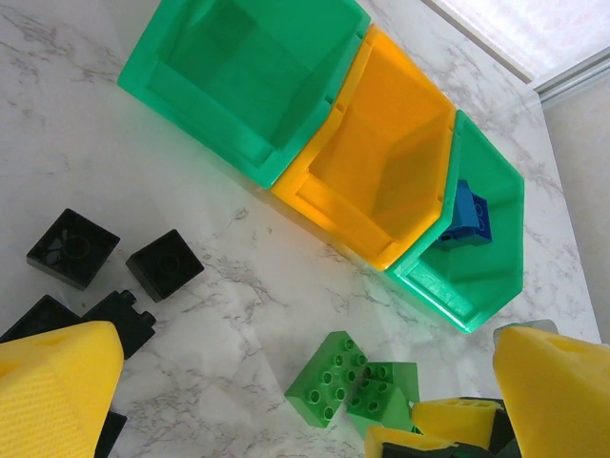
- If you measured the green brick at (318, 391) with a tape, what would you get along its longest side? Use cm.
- 6.3 cm
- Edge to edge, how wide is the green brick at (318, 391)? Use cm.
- 3.6 cm
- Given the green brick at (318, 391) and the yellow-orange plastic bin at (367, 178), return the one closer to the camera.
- the green brick
